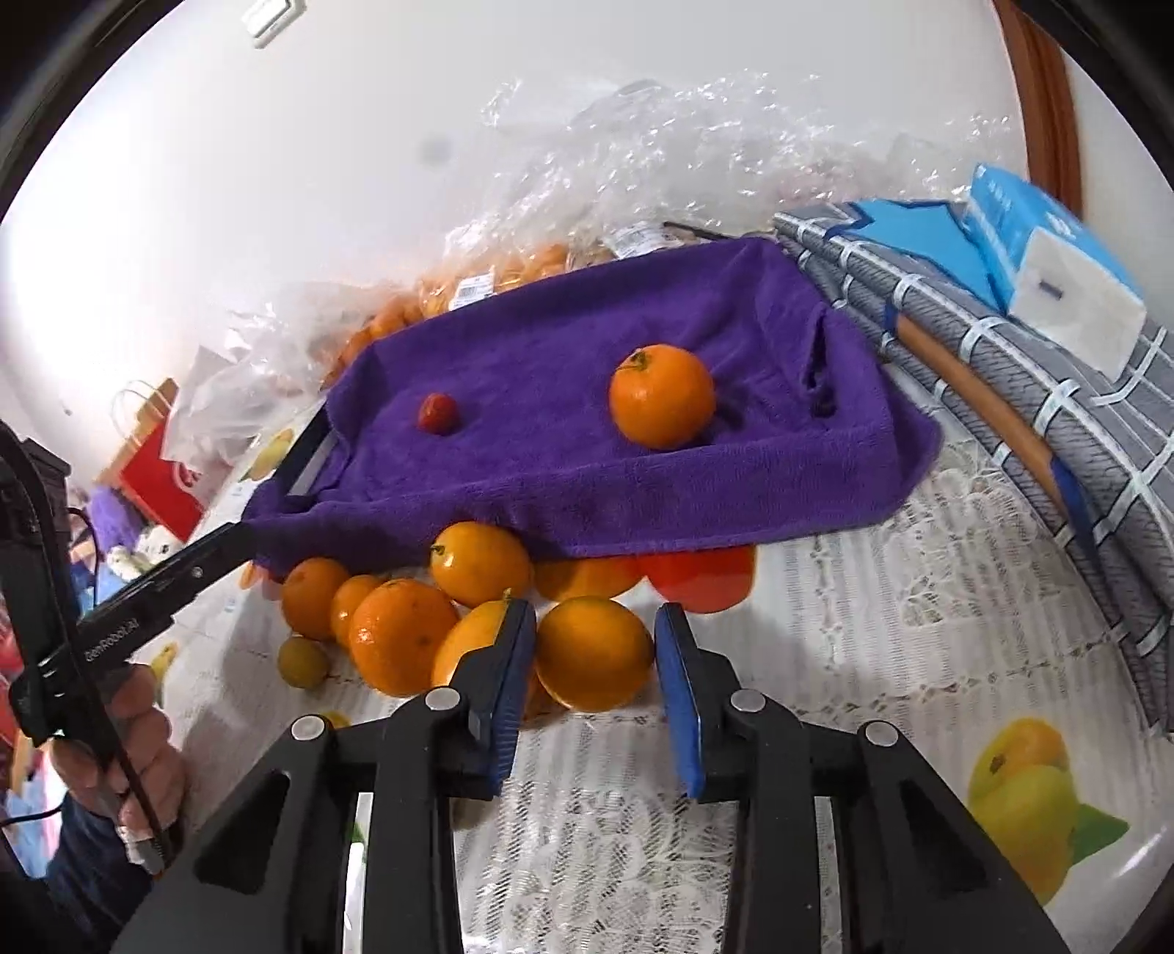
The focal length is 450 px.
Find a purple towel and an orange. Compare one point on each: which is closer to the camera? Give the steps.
Purple towel: pixel (813, 442), depth: about 12.4 cm
Orange: pixel (662, 398), depth: about 16.4 cm
Compare the depths: 12.4 < 16.4
Answer: purple towel
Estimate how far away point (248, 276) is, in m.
0.470
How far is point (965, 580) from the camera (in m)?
0.110
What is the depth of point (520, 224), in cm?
37.6
